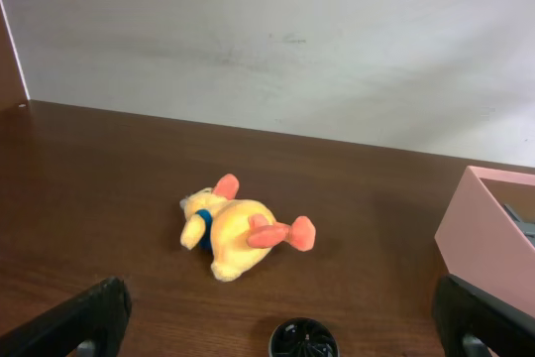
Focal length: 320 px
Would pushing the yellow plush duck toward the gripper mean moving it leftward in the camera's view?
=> no
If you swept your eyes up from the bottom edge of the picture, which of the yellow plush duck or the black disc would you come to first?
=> the black disc
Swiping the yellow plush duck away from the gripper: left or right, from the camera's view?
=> left
